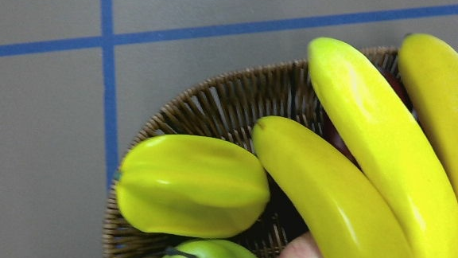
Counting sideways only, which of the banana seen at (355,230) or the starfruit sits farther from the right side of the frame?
the starfruit
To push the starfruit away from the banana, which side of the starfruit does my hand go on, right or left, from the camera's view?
right
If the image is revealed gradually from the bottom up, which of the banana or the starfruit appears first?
the banana
